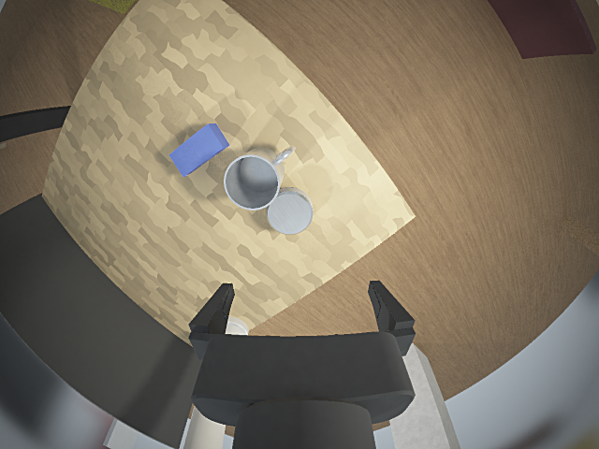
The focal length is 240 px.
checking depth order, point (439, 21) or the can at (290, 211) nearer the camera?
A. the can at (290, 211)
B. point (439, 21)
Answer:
A. the can at (290, 211)
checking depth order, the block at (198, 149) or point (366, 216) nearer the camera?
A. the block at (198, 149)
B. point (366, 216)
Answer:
A. the block at (198, 149)
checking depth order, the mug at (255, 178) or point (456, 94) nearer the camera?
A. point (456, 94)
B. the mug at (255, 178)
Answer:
B. the mug at (255, 178)
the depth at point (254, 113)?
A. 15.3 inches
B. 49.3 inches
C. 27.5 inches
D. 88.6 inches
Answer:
A. 15.3 inches
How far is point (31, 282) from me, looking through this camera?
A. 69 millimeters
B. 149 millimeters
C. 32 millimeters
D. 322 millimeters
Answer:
D. 322 millimeters
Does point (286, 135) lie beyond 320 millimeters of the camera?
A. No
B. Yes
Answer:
B. Yes
